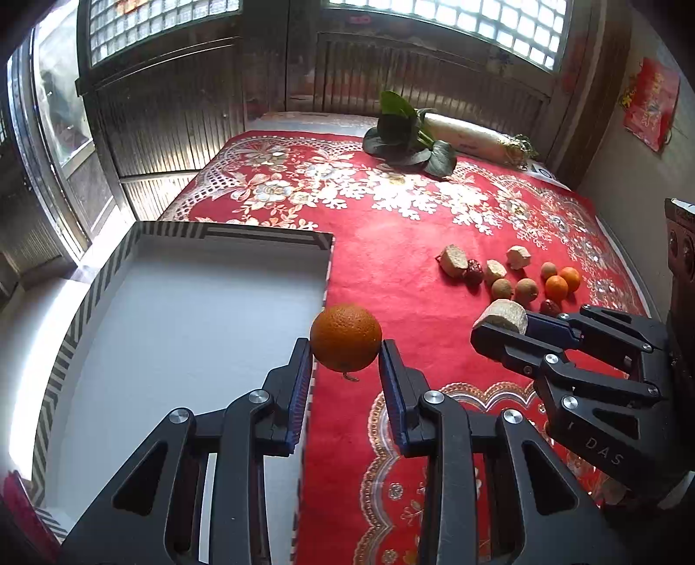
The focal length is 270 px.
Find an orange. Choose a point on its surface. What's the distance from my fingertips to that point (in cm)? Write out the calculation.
Where the fingertips would meet: at (343, 354), depth ~ 13.1 cm
Orange: at (345, 337), depth ~ 10.8 cm
Ahead = object depth - fingertip depth = 10.8 - 13.1 = -2.3 cm
Right of the fingertips ~ 0.1 cm
Down from the fingertips ~ -1.3 cm
Distance = sqrt(ahead**2 + right**2 + down**2) = sqrt((-2.3)**2 + 0.1**2 + (-1.3)**2) = 2.6 cm
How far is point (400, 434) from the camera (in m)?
0.071
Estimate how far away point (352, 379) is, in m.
0.189
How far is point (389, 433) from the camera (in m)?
0.165
